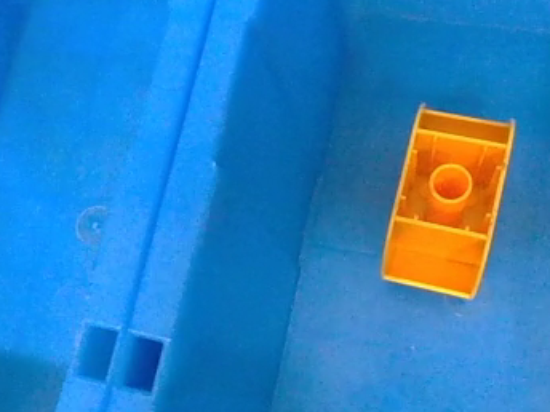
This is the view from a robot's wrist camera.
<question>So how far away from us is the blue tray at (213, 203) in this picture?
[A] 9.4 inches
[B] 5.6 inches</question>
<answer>B</answer>
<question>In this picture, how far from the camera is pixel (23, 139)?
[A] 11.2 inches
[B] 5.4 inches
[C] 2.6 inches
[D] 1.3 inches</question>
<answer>A</answer>
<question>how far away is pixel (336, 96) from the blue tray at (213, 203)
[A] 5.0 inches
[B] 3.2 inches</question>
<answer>A</answer>
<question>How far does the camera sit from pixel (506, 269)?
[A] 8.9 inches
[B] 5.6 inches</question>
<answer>A</answer>
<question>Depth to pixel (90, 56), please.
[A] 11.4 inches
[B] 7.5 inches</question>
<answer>A</answer>
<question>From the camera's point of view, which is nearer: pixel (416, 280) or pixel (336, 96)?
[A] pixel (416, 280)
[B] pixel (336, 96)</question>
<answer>A</answer>
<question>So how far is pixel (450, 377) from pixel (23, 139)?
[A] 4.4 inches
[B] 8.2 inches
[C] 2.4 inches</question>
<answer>B</answer>
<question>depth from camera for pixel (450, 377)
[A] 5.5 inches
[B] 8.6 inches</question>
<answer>B</answer>
